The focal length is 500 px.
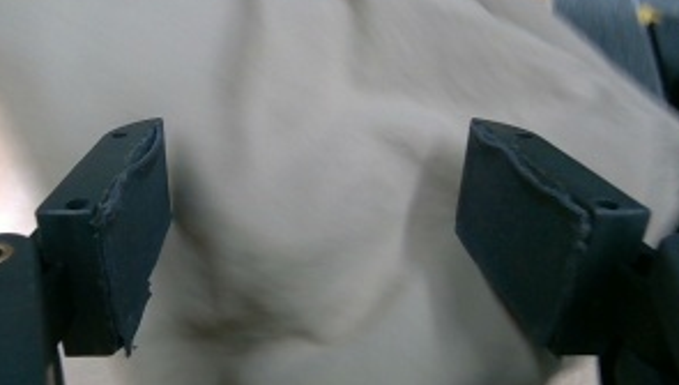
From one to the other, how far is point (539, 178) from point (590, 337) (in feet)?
0.09

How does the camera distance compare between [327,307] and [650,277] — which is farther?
[327,307]

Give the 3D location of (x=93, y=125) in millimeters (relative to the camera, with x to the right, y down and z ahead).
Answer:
(-79, -21, 152)

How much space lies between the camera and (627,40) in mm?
1106

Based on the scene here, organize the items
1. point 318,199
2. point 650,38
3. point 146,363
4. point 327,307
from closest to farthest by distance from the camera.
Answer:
point 146,363 < point 327,307 < point 318,199 < point 650,38

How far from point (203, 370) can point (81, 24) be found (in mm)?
135

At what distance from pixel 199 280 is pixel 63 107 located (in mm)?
80

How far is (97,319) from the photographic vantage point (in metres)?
0.07

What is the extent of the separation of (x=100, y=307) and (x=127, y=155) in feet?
0.09

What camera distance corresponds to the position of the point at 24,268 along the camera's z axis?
0.214 feet

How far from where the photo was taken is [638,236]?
0.257 ft

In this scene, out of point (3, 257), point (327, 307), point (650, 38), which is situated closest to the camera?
point (3, 257)

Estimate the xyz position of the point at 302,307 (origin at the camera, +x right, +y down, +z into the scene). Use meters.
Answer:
(-0.010, 0.029, 0.127)

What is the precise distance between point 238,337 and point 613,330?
0.08 metres

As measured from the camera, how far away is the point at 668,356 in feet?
0.23

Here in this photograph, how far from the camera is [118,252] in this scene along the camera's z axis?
7.7 cm

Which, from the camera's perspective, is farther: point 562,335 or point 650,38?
point 650,38

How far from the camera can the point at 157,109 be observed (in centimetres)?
16.2

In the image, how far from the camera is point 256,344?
0.12m

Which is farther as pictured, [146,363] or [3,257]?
[146,363]

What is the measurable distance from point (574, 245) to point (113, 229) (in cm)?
7.0

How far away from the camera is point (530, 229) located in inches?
3.54

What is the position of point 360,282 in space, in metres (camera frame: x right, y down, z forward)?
(0.005, 0.024, 0.138)
